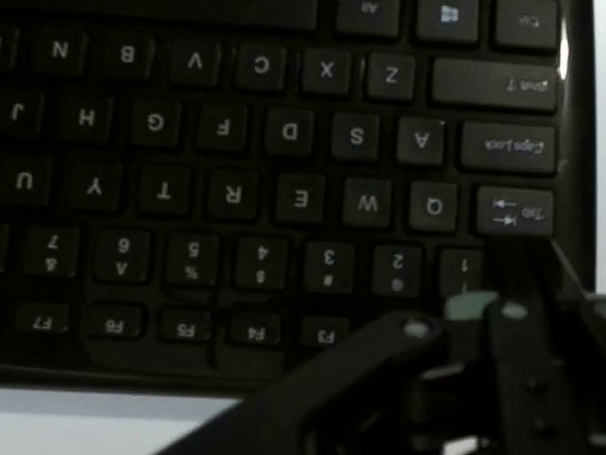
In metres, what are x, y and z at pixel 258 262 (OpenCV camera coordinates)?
(-0.012, 0.010, 0.197)

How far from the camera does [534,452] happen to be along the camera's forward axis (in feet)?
0.270

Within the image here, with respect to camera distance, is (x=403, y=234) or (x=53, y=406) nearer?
(x=403, y=234)

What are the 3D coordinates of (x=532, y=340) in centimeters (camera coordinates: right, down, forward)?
(3.9, 1.9, 11.5)

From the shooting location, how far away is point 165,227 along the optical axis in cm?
20.2

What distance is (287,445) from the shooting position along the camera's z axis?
9.4 centimetres

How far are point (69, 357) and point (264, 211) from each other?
0.065 meters

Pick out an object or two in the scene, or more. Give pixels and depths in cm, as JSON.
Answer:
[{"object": "keyboard", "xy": [191, 123], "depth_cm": 20.5}, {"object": "Tab key", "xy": [516, 212], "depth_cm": 19.4}]

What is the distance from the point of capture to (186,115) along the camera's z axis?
8.09 inches

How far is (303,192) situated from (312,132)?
18mm

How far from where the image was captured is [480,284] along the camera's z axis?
7.56 inches

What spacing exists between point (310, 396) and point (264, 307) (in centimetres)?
9.4

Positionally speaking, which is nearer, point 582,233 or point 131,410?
point 582,233

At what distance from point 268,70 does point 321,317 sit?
0.072m

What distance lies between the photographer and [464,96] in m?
0.198

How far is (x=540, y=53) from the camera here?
7.93 inches

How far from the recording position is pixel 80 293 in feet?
0.658
